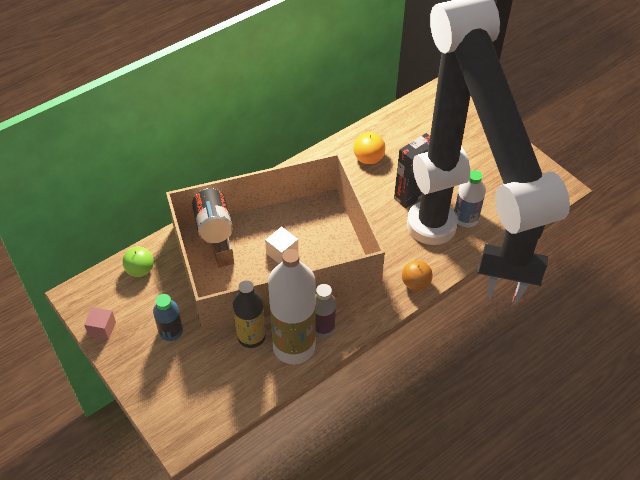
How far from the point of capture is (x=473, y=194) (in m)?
1.859

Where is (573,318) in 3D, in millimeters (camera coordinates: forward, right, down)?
(2839, 856, 265)

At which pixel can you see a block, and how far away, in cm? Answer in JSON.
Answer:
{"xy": [100, 323], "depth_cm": 172.3}

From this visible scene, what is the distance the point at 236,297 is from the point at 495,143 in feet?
1.897

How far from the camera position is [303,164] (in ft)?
6.250

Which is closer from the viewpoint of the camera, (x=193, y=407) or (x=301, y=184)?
(x=193, y=407)

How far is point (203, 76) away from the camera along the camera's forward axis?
6.459 feet

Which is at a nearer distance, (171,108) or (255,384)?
(255,384)

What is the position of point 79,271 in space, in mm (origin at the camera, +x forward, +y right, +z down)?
(2139, -612, 80)

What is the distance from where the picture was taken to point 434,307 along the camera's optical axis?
9.393ft

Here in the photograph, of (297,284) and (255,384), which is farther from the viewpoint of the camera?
(255,384)

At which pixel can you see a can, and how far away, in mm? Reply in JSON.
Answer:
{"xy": [212, 216], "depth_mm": 1768}

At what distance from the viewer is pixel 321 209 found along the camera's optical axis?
1.969m

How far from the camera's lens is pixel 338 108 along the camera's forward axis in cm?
238.9

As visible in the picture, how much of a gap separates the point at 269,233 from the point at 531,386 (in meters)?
1.194

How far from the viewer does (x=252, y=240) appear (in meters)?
1.911

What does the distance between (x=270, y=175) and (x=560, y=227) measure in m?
1.548

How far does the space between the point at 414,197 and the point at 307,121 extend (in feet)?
1.651

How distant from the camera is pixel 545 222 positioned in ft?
4.678
